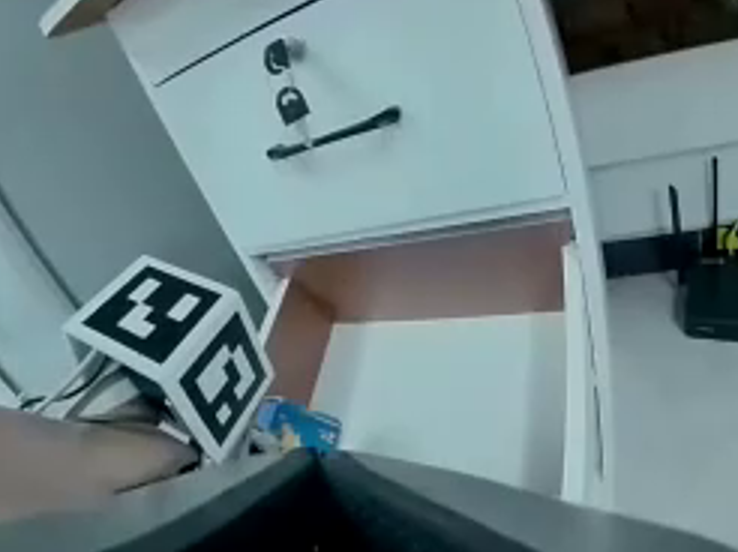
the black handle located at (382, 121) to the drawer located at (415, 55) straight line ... 5.0 cm
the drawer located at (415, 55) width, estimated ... 18.0 cm
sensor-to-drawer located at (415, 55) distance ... 28.4 cm
